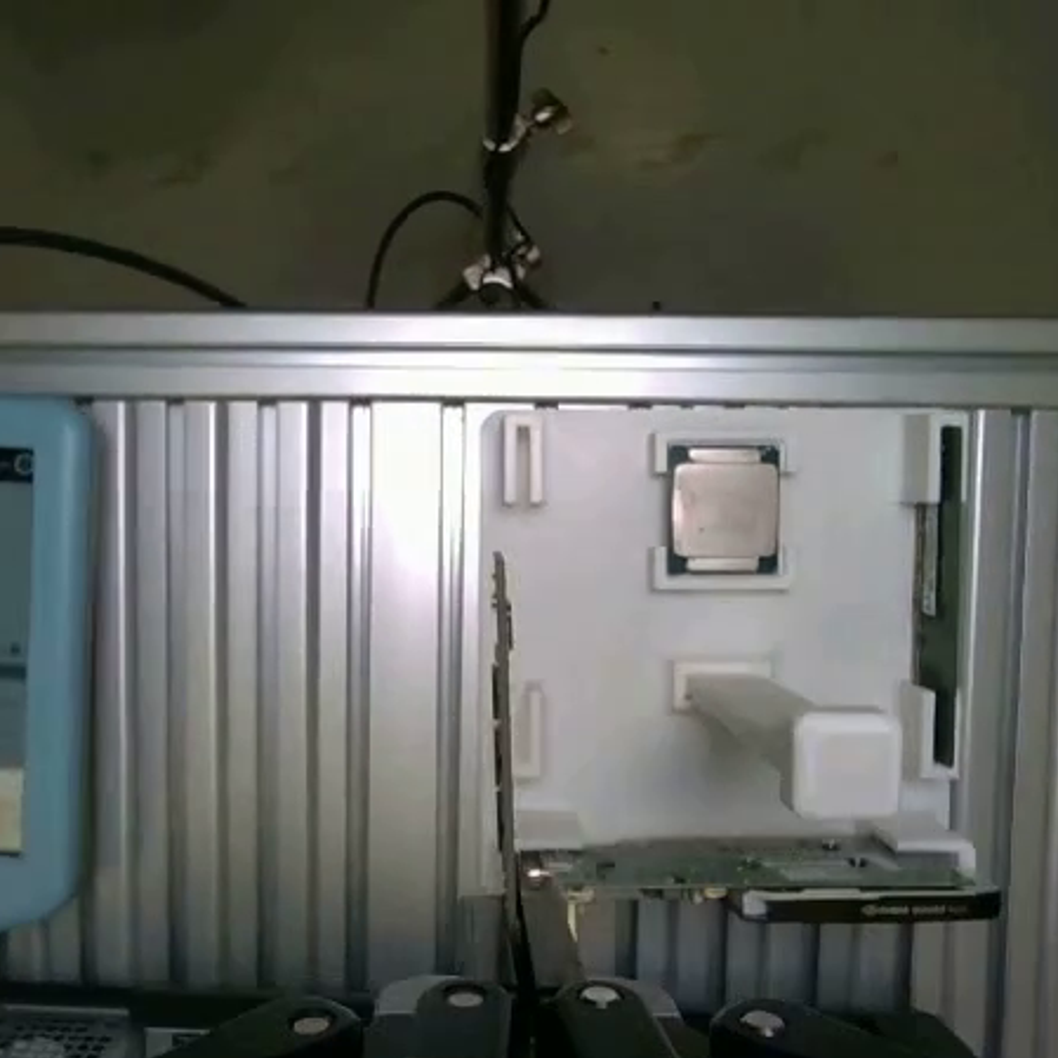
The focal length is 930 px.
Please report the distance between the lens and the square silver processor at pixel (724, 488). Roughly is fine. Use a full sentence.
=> The camera is separated from the square silver processor at pixel (724, 488) by 37 centimetres.
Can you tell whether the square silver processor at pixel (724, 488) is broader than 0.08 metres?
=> No
